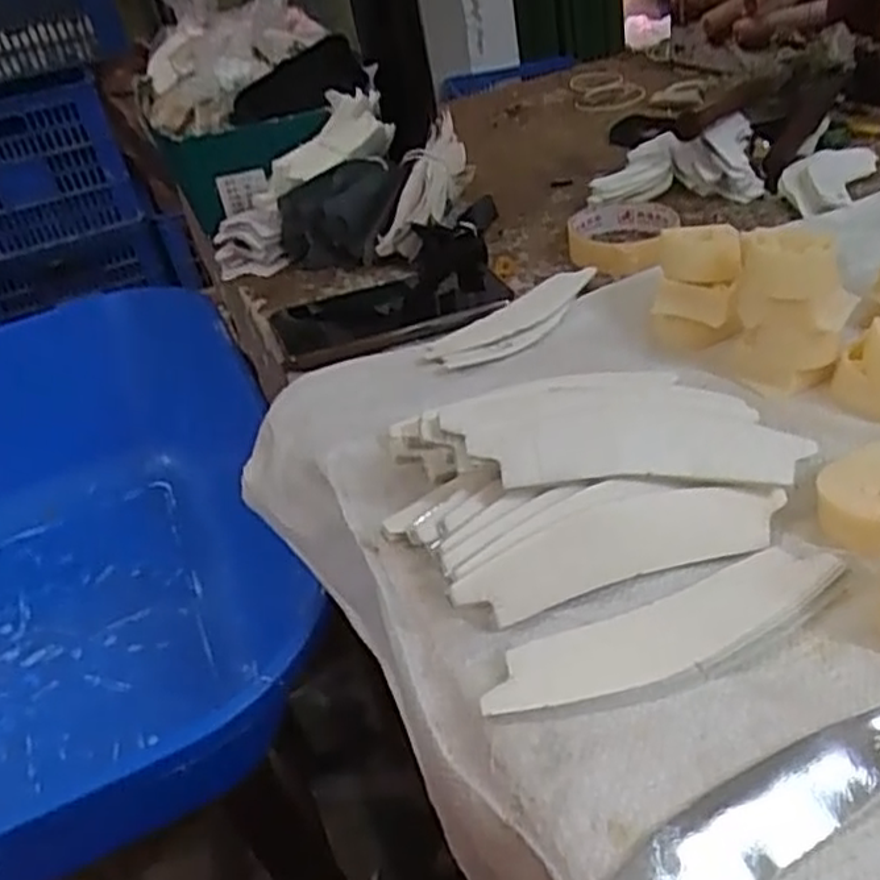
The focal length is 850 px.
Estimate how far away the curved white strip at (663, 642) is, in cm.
35.0
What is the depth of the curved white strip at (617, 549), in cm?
37.9
